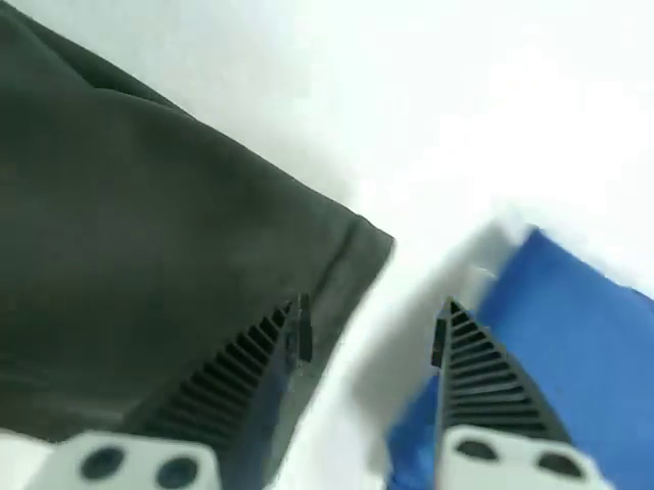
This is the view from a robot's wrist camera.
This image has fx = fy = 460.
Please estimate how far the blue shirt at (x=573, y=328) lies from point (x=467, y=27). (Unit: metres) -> 0.136 m.
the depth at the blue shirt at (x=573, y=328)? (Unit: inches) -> 7.3 in.
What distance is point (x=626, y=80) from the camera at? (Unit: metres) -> 0.218 m.
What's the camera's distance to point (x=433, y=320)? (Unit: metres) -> 0.219 m.
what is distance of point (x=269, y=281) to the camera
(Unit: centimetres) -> 19.2 cm.
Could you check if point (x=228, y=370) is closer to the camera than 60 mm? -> No.
